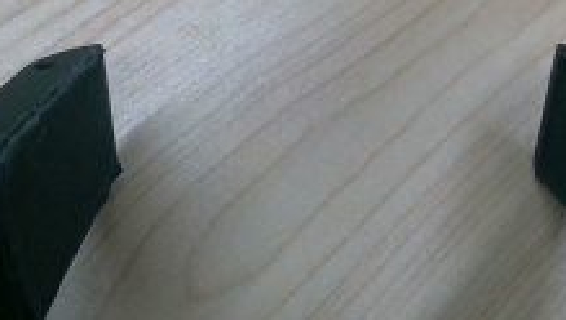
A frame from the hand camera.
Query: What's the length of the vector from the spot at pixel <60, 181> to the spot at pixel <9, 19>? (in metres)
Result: about 0.062 meters
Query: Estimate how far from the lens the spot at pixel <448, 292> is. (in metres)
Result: about 0.106 meters
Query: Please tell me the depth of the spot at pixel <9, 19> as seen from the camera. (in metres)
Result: about 0.119 meters
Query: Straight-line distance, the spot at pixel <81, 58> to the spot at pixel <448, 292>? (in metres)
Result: about 0.076 meters
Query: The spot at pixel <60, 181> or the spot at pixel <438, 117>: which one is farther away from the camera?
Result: the spot at pixel <438, 117>
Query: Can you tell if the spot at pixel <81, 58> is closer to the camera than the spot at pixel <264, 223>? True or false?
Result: true
